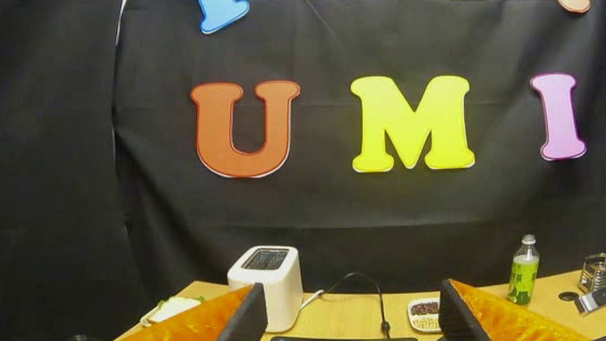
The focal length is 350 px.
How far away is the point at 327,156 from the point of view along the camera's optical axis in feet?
3.054

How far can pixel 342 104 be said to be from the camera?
930 millimetres

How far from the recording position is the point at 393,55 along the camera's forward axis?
0.907 meters

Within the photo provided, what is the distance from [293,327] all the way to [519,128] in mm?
838

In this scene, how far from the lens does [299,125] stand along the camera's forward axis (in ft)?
3.074

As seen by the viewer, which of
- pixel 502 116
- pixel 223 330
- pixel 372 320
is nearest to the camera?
pixel 223 330

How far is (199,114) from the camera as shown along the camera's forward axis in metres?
0.954

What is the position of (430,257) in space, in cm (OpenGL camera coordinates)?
(34.5, -28.5, -89.1)

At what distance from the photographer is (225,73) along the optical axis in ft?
3.136

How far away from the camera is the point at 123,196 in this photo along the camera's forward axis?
92.6 cm

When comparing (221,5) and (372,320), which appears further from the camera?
(221,5)

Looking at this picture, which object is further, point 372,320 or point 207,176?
point 207,176

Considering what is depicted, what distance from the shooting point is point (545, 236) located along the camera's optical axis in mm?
810

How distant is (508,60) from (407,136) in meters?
0.412

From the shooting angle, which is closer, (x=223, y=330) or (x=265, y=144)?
(x=223, y=330)

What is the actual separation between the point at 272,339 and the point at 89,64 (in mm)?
903

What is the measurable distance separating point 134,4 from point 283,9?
0.522 meters

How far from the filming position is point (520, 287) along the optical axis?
0.587m

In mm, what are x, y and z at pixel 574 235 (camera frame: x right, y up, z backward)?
(790, -247, -778)

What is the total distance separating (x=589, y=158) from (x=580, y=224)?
0.232 metres

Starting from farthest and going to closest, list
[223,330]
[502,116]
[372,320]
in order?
1. [502,116]
2. [372,320]
3. [223,330]

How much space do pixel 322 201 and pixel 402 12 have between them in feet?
2.217

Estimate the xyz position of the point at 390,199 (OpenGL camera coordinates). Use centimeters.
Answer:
(23.5, -9.2, -91.2)
